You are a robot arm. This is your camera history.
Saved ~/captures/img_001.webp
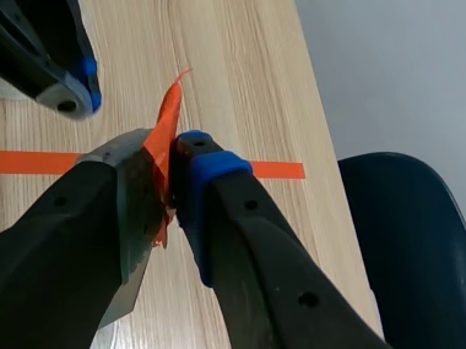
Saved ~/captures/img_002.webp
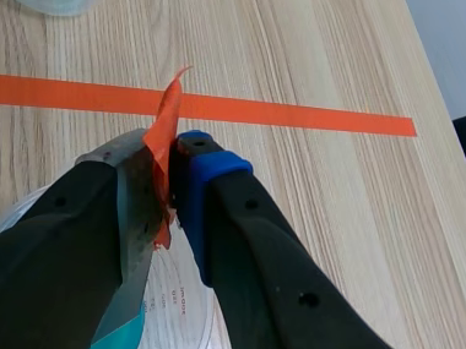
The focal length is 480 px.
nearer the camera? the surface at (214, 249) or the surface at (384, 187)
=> The surface at (214, 249).
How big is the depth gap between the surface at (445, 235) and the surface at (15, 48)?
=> 13.8 centimetres.
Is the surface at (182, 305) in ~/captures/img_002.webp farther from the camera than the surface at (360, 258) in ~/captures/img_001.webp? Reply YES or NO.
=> NO.
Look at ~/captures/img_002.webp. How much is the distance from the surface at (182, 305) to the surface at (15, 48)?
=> 19.7 centimetres.
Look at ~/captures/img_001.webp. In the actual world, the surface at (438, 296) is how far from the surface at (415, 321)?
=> 4.0 centimetres.
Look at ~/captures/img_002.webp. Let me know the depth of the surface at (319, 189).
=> 37.5 centimetres.
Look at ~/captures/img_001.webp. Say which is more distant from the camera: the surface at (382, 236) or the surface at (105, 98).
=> The surface at (382, 236).
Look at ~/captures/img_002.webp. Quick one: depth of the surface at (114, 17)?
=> 33.6 centimetres.
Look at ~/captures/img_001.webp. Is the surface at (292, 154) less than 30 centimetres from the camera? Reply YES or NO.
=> NO.
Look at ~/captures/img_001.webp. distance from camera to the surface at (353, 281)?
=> 57.4 centimetres.
